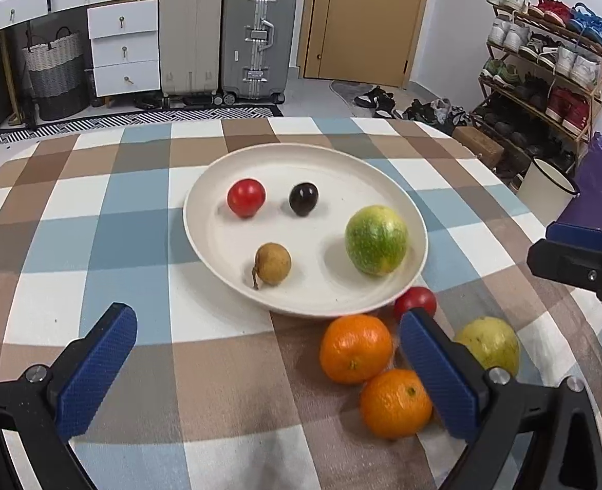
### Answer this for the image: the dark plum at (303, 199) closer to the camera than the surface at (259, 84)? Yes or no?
Yes

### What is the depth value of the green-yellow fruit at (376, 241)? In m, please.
Estimated at 0.211 m.

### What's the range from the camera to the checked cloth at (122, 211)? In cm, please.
About 25.1 cm.

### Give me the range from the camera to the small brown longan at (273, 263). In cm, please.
I'd estimate 20.8 cm.

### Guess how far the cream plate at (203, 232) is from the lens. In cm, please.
The cream plate at (203, 232) sits about 23.8 cm away.

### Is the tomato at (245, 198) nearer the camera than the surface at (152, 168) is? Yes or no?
Yes

